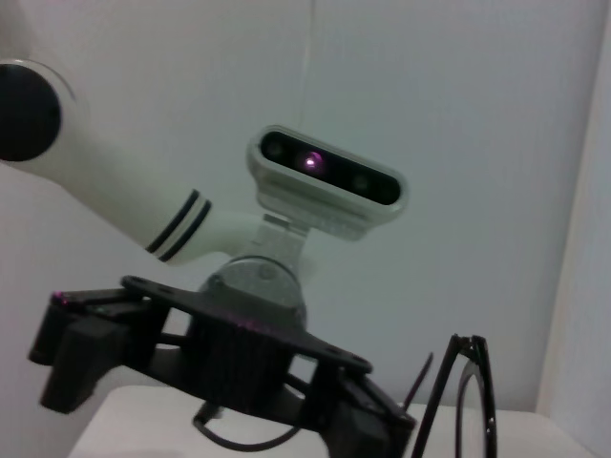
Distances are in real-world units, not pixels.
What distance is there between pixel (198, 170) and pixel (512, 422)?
53.0 centimetres

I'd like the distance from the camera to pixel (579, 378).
72.5 centimetres

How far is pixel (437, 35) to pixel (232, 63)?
26.0 centimetres

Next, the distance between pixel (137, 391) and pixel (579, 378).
54.8 centimetres

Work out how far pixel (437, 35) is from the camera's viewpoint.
73.2 centimetres

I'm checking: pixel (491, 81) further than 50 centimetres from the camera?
yes

